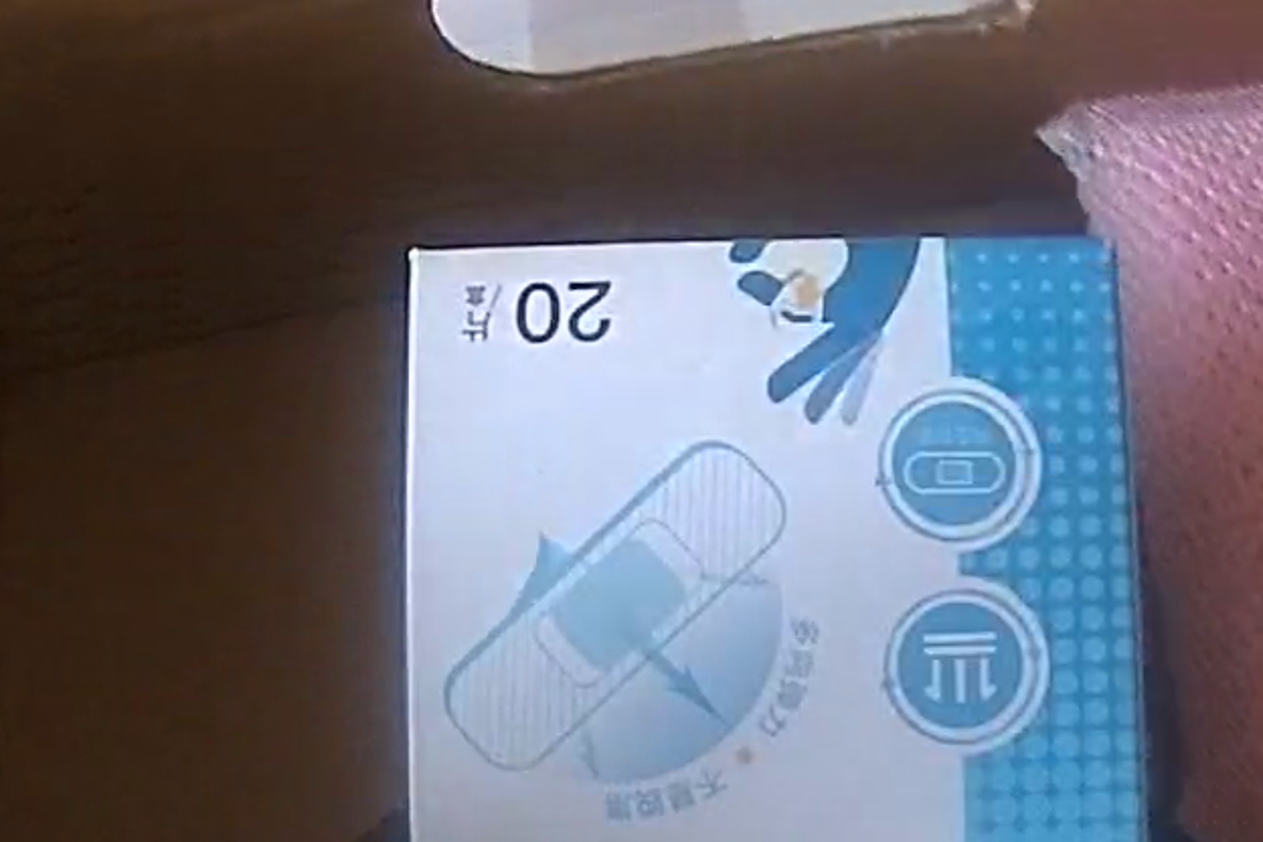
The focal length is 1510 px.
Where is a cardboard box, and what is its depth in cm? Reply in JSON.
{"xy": [768, 533], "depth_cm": 12.7}
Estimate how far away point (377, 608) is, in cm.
21.1
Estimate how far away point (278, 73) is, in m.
0.182
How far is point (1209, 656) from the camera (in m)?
0.180
